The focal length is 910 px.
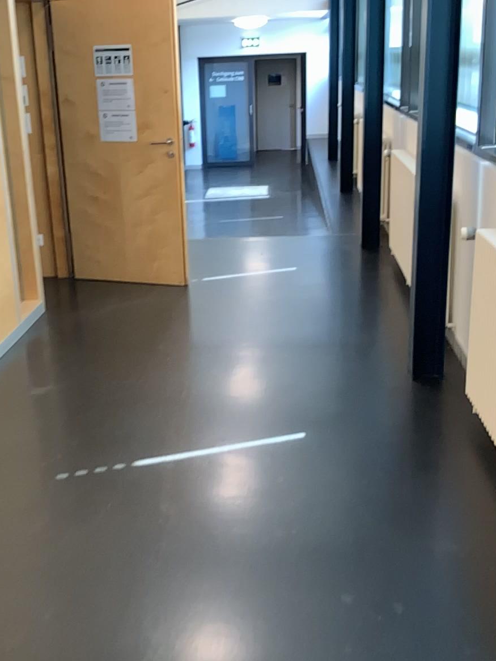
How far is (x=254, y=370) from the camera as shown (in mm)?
4709

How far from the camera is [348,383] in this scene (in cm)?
449

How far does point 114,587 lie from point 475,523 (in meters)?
1.26

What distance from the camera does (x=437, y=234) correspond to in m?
4.65

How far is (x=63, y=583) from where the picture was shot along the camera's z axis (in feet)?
9.44

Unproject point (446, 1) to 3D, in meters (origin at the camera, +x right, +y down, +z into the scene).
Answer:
(0.87, -1.46, 4.08)

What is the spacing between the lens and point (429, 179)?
429 cm

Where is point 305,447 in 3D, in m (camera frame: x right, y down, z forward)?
(0.24, 0.49, 3.82)

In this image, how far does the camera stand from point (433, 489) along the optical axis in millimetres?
3421

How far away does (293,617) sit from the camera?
268 cm

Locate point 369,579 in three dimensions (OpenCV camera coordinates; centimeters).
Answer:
(38, 78, 287)

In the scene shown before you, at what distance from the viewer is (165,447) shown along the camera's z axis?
3.85 metres

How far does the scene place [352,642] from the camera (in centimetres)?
256
